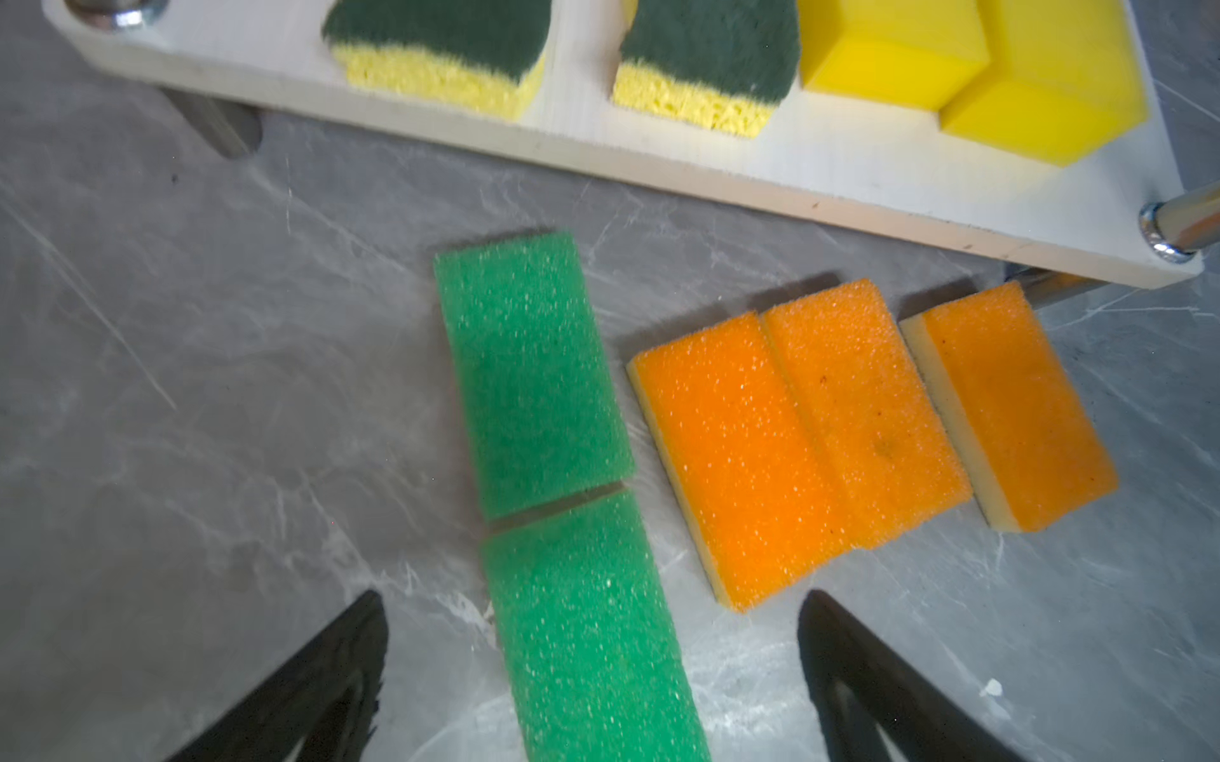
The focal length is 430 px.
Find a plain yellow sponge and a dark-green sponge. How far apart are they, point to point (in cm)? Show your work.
Plain yellow sponge: at (891, 51), depth ~ 17.5 cm
Dark-green sponge: at (574, 580), depth ~ 17.5 cm
Offset in the image plane ~ 24.1 cm
Depth offset = 17.5 - 17.5 = 0.0 cm
Distance = sqrt(offset in the image plane**2 + depth offset**2) = sqrt(24.1**2 + 0.0**2) = 24.1 cm
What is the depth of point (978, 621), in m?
0.219
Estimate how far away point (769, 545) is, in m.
0.189
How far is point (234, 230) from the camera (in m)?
0.203
